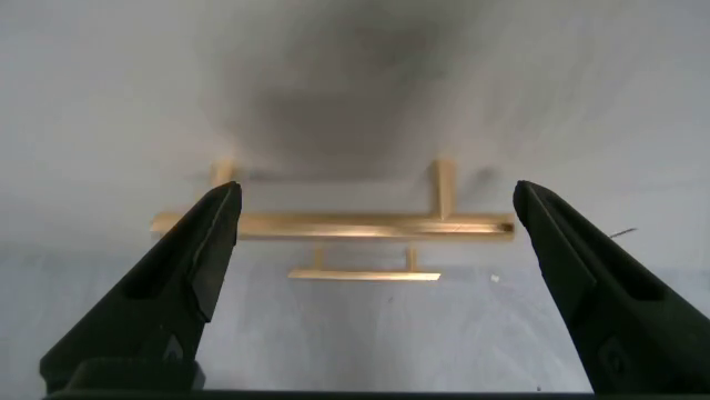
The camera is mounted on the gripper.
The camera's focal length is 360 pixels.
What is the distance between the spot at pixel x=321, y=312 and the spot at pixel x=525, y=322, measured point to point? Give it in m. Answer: I get 0.289 m.
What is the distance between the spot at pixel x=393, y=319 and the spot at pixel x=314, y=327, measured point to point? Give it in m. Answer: I get 0.114 m.
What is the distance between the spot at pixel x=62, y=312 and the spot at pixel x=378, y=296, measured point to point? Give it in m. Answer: I get 0.505 m.
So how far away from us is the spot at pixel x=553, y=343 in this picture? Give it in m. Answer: That's 0.493 m.
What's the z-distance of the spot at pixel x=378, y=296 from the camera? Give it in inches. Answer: I'd estimate 21.0 in.
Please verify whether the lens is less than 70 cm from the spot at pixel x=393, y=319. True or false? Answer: True.
